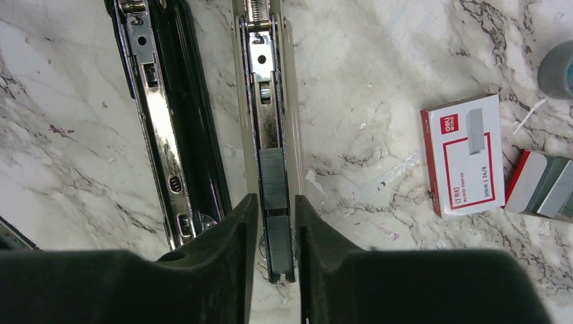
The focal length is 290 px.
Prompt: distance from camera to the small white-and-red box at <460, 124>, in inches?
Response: 6.4 inches.

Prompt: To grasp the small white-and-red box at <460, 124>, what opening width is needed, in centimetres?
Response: 4.1 centimetres.

